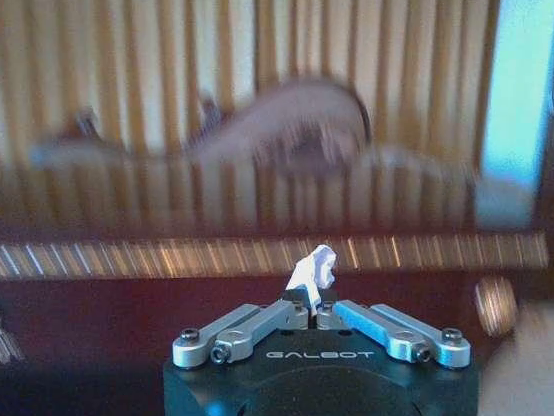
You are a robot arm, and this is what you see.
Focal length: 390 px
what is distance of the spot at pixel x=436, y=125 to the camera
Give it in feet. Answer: Looks like 8.5 ft.
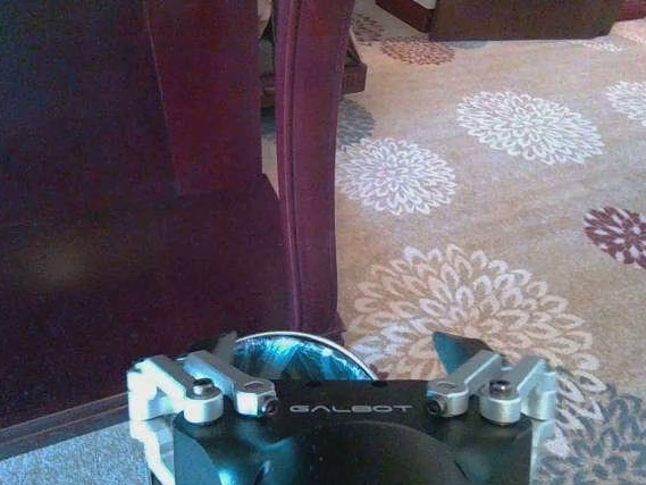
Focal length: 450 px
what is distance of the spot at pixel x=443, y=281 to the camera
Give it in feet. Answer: Looks like 3.0 ft.
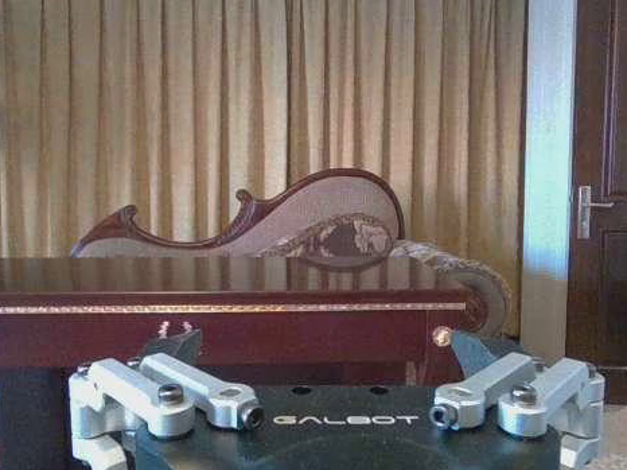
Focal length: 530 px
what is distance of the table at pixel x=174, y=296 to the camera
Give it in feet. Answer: Looks like 3.4 ft.
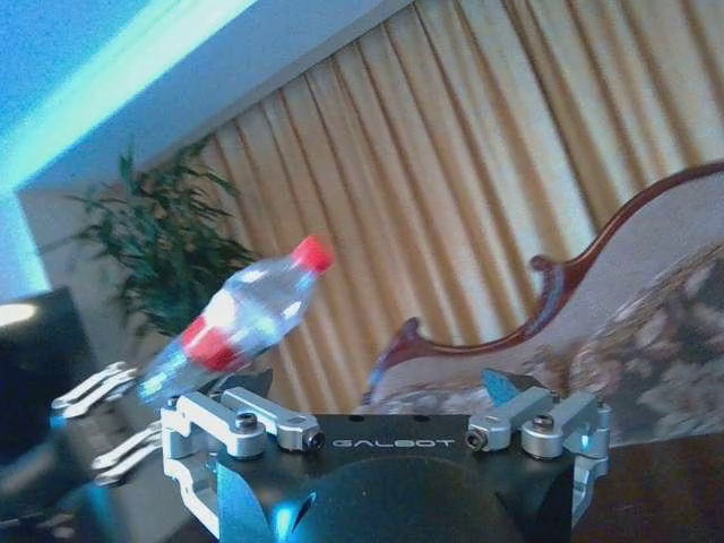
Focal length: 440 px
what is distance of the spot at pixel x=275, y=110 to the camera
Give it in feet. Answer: Looks like 8.6 ft.
